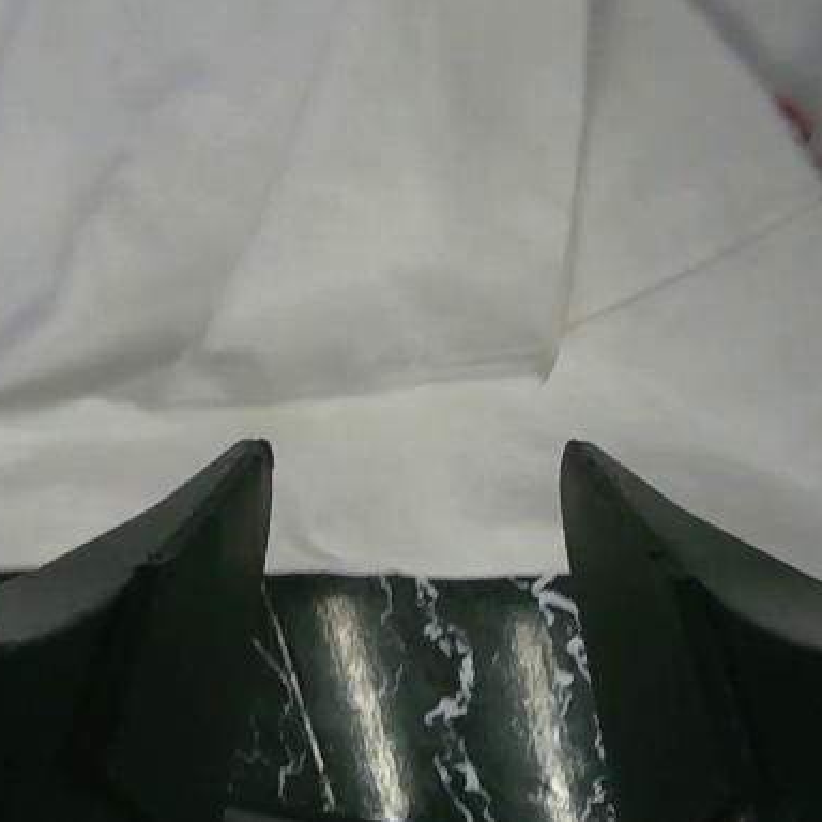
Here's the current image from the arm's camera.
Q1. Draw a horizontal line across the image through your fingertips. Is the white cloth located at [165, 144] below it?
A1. No.

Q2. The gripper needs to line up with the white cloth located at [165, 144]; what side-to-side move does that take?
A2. The lateral offset of the white cloth located at [165, 144] from the gripper fingertips is 8.5 centimetres left.

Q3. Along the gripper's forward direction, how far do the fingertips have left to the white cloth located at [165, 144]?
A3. The along-axis distance from the fingertips to the white cloth located at [165, 144] works out to 15.3 centimetres.

